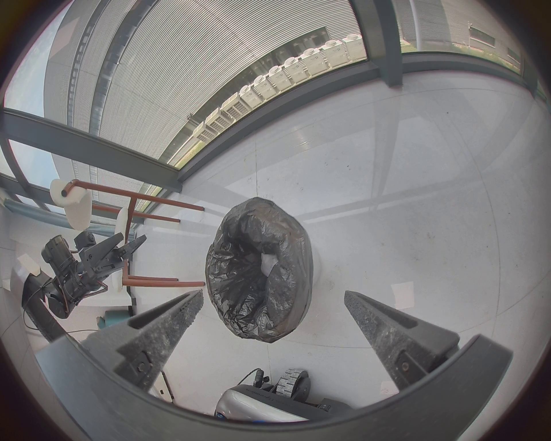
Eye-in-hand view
Q1. Along the viewing direction, how far away is pixel [167, 172] (centimetres)? Leave out the unit.
A1. 97.0

Q2. Roughly how much farther back than pixel [384, 168] is pixel [165, 174] (centimetres)? Leave out the unit.
A2. 59.4

Q3. pixel [215, 261] further than 20 cm from cam
A3. yes

Q4. Along the viewing direction, how far away is pixel [370, 167] (centimetres)? Leave out the unit.
A4. 38.9

